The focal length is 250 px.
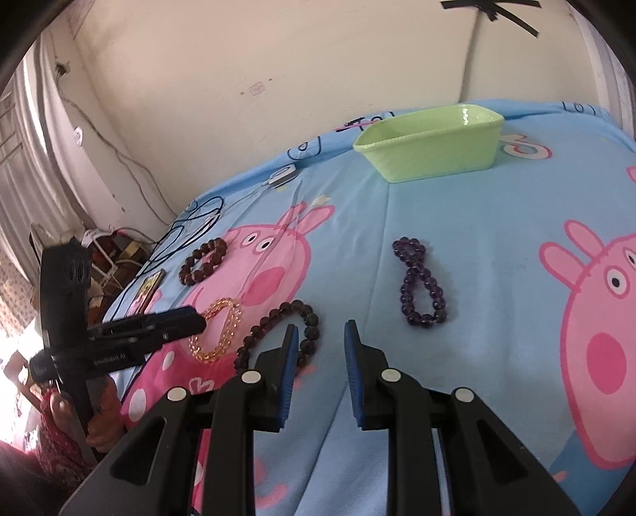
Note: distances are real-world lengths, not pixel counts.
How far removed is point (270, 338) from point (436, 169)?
227 mm

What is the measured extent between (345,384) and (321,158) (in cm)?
43.2

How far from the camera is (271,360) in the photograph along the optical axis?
86 millimetres

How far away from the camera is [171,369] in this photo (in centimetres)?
19.1

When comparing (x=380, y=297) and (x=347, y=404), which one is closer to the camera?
(x=347, y=404)

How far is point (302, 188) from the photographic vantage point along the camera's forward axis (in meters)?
0.370

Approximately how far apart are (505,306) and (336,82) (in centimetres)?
46.7

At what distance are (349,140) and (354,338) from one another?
16.23 inches

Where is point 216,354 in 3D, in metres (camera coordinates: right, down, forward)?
(-0.085, 0.069, 0.180)

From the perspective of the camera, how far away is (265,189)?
468 millimetres

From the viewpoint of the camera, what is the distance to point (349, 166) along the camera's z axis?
35.4 centimetres

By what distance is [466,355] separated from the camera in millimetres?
99

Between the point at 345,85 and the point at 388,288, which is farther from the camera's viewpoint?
the point at 345,85

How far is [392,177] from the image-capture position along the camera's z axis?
0.248m

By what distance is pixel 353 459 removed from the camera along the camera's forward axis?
8.8 centimetres

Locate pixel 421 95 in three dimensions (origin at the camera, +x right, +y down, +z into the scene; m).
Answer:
(0.186, -0.323, 0.334)

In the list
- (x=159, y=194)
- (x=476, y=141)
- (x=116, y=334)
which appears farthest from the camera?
(x=159, y=194)
